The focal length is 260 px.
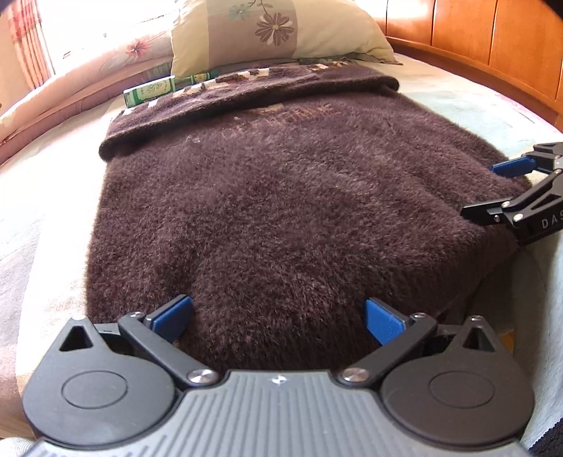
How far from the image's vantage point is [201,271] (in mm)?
155

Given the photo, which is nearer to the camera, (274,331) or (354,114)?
(274,331)

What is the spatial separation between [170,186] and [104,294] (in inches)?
4.46

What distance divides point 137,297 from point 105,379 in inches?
3.97

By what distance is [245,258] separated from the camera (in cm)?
15.8

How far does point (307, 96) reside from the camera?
337 mm

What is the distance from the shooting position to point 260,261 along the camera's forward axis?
0.512 feet

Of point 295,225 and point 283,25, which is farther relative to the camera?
point 283,25

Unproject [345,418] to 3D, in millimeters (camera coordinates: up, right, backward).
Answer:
(-38, 14, -45)

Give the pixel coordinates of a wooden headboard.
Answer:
[493, 46]

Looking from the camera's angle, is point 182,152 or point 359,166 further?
point 182,152

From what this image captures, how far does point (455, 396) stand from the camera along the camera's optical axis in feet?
0.142

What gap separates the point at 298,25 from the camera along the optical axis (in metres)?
0.532

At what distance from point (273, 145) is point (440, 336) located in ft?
0.717

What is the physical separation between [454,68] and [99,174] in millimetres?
1029

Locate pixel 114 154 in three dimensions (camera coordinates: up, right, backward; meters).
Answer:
(0.107, -0.210, -0.278)

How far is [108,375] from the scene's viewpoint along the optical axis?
52mm

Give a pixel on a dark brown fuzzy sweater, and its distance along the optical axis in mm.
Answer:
(282, 197), 192 mm

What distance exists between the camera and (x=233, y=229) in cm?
17.5
